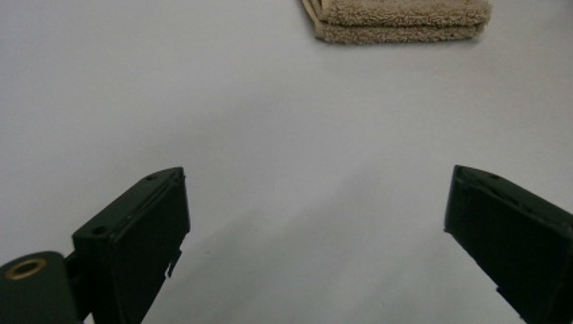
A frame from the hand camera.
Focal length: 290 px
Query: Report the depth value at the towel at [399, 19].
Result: 7.7 in
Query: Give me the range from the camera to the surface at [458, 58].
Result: 8.0 in
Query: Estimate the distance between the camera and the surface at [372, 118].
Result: 6.6 in
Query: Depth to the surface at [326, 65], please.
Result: 7.5 in
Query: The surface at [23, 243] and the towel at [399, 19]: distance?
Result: 9.3 in
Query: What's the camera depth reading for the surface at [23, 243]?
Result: 4.7 in
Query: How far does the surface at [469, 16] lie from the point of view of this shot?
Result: 7.9 in
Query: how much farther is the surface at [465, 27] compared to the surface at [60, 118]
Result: 2.1 in
